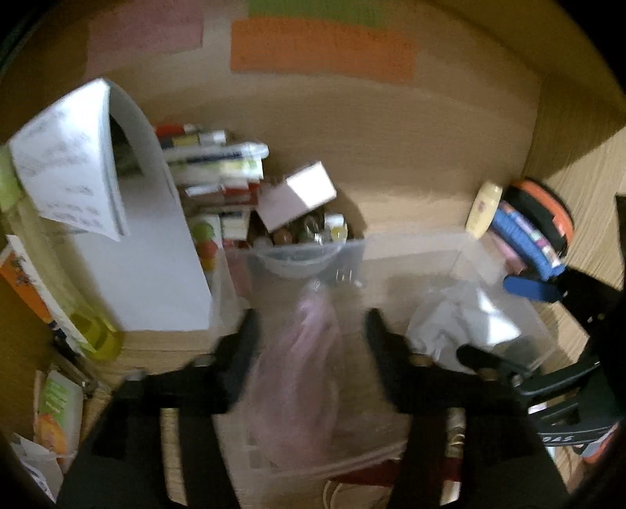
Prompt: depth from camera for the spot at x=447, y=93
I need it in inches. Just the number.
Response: 9.0

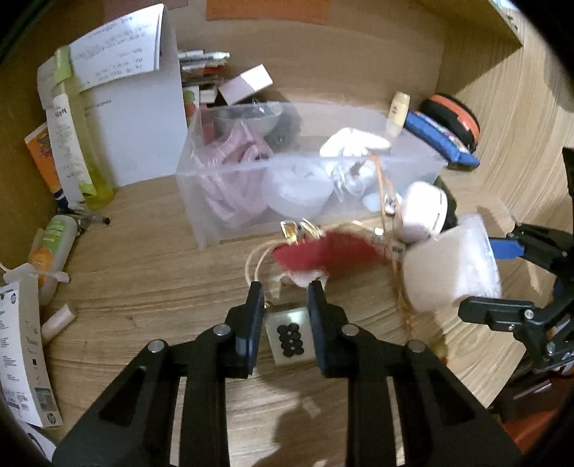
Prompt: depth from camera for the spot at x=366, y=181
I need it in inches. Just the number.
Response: 7.0

